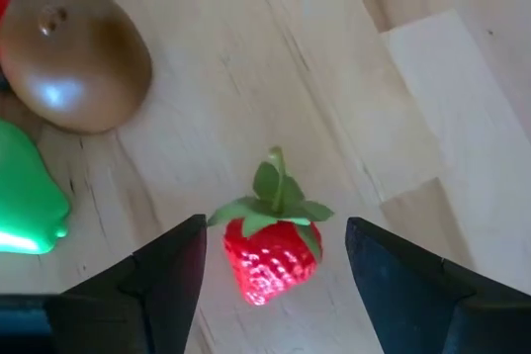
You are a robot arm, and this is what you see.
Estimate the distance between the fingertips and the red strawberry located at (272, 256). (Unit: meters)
0.013 meters
